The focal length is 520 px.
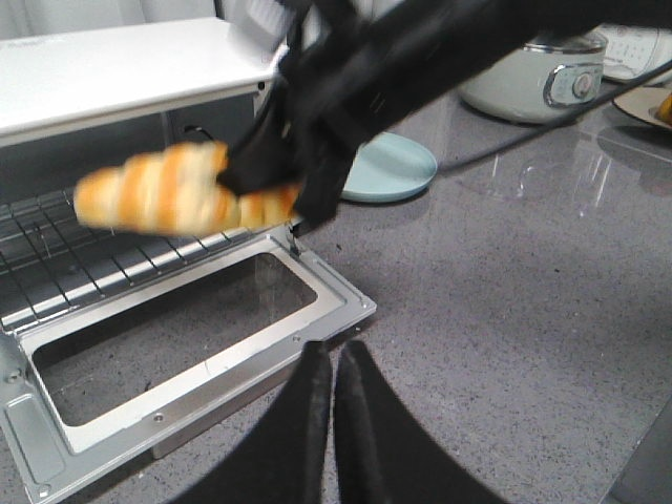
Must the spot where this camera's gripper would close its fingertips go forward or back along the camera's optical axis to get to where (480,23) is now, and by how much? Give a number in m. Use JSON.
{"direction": "forward", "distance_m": 0.140}

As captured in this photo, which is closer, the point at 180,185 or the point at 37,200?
the point at 180,185

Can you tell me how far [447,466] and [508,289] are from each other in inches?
20.08

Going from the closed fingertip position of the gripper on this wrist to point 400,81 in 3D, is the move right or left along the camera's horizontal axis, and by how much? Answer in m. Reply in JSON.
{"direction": "right", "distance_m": 0.035}

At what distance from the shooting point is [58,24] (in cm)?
57.6

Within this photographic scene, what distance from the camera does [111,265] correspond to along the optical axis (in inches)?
18.59

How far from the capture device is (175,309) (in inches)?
19.26

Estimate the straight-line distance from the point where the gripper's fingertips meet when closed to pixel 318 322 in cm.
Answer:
33.1

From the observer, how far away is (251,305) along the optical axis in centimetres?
50.1

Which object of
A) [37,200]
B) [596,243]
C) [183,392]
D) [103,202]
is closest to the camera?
[103,202]

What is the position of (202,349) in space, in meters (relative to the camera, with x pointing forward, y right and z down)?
(0.452, -0.117, 0.103)

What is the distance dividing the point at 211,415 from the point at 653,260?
524mm

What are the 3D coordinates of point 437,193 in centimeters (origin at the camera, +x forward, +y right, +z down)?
(70.8, 13.8, -5.1)

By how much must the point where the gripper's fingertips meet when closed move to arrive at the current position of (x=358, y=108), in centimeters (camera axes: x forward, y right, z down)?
(17.2, 1.3, -10.1)

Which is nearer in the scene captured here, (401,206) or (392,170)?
(401,206)

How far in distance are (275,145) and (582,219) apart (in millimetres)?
498

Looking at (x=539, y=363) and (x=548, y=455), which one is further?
(x=539, y=363)

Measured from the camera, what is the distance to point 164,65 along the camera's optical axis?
450 millimetres

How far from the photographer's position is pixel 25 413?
350 millimetres

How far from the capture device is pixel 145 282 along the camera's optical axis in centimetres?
45.5

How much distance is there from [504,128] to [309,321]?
2.040 feet

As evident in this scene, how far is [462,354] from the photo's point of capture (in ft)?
1.534

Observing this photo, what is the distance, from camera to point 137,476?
355mm

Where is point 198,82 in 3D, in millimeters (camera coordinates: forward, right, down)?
(420, -111, -120)

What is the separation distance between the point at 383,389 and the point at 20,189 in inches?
21.17

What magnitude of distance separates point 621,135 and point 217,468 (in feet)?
3.303

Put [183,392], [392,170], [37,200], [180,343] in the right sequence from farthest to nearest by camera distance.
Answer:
[392,170], [37,200], [180,343], [183,392]
